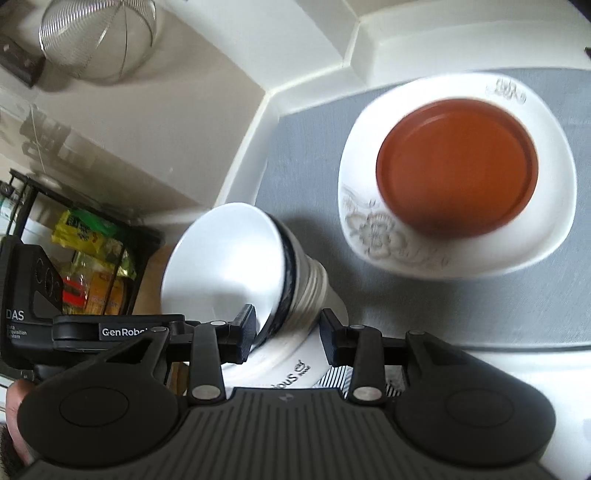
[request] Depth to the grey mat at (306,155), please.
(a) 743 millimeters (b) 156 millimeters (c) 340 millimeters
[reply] c
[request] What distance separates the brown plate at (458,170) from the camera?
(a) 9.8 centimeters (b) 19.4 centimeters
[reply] b
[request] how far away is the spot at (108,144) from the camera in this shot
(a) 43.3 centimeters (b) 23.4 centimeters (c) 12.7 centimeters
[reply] b
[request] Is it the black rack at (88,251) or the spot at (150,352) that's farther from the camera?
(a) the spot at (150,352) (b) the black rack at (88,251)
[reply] b
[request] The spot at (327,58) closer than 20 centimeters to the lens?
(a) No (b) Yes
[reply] a
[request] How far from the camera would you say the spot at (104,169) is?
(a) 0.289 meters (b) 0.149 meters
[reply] a
